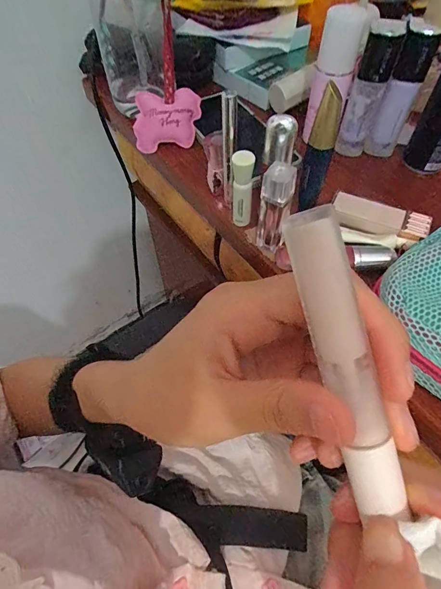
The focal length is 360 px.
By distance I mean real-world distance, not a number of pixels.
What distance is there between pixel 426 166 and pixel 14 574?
0.463m

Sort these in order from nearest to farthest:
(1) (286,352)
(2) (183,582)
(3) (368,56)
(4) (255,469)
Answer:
(1) (286,352) < (2) (183,582) < (3) (368,56) < (4) (255,469)

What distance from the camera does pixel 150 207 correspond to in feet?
2.225

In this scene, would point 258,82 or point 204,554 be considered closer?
point 204,554

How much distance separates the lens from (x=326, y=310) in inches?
4.16

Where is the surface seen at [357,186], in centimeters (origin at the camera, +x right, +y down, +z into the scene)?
(16.6, -13.1, 43.9)

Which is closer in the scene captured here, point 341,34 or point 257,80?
point 341,34

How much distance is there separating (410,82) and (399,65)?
0.070 ft

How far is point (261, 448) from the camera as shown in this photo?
41.2 centimetres

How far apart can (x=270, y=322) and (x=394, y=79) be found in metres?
0.335

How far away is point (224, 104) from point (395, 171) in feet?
0.815

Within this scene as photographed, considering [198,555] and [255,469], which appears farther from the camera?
[255,469]

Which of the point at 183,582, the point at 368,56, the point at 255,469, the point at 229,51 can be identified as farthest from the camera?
the point at 229,51

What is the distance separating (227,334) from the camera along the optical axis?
13.0 centimetres

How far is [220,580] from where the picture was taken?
0.271 m

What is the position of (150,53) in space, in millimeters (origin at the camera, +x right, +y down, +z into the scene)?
(-75, -257, 386)

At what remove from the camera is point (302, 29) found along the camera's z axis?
0.458 metres

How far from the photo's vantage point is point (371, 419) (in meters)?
0.107

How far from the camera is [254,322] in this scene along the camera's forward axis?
0.418 ft

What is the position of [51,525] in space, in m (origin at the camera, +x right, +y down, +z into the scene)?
(-0.106, 0.145, 0.227)

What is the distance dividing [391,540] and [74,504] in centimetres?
22.7

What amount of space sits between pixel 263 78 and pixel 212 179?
0.188 meters

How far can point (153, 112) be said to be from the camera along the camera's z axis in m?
0.403
